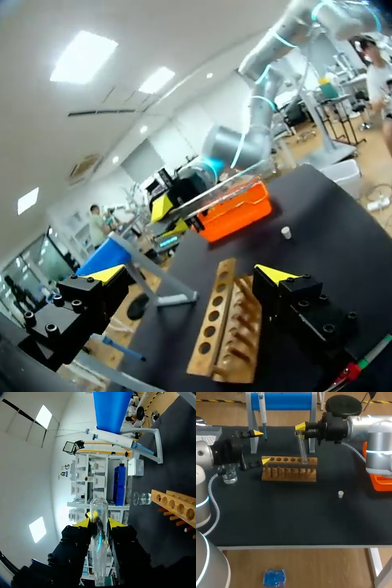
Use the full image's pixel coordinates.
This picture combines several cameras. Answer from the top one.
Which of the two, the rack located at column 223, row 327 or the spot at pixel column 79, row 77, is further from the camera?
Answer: The spot at pixel column 79, row 77.
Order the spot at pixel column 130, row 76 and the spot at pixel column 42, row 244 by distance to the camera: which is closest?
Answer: The spot at pixel column 130, row 76.
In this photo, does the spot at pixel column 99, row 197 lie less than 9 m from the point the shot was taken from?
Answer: Yes.
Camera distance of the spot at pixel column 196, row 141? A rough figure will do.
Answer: 5.2 m.
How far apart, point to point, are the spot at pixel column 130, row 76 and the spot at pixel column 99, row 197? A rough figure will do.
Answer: 4.1 m.
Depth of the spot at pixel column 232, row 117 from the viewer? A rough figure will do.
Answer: 4.7 m.
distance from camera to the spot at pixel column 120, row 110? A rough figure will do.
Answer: 2.8 m.
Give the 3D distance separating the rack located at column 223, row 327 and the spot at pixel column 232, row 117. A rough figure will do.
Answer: 5.3 m.
